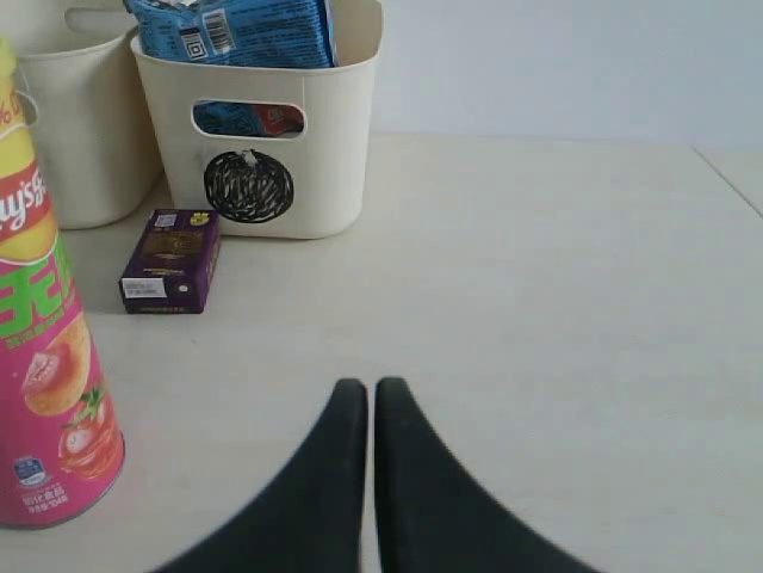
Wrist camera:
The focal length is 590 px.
**Judging by depth from the camera, is the dark purple carton at pixel 165,279 farther or closer than the tall pink chip can at pixel 62,447?**
farther

**right or left: where does the tall pink chip can at pixel 62,447 have to go to get to the circle bin at pixel 318,164?**
right

**Should the gripper move right or left so that it ends up farther from the dark purple carton at pixel 165,279?**
right

**To put the tall pink chip can at pixel 62,447 at the dark purple carton at pixel 165,279, which way in the frame must it move? Answer with up or down.**
up

**Is the tall pink chip can at pixel 62,447 supposed to come closer to the camera or go farther from the camera to get to the circle bin at pixel 318,164?**
farther

**To get to the circle bin at pixel 318,164, does the tall pink chip can at pixel 62,447 need to travel up or down in the frame?**
up

